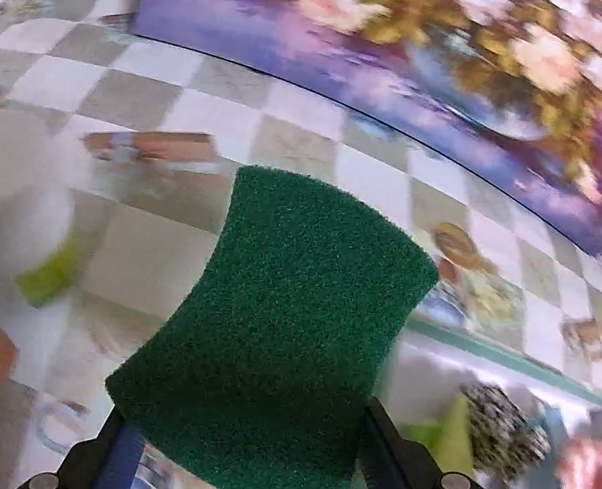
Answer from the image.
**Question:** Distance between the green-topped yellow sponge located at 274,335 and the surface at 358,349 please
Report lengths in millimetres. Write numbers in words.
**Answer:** twenty-five millimetres

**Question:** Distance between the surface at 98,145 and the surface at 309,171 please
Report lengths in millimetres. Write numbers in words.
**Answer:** one hundred fifty-three millimetres

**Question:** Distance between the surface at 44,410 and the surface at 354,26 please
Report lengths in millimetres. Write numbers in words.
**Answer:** three hundred fifty-three millimetres

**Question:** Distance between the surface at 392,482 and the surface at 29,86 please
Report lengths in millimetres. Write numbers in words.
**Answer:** three hundred forty-two millimetres

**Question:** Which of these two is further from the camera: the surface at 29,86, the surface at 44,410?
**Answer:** the surface at 29,86

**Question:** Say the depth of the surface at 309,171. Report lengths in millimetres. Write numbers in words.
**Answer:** three hundred two millimetres

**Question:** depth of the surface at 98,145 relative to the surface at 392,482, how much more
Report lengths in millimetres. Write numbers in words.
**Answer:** one hundred seventy millimetres

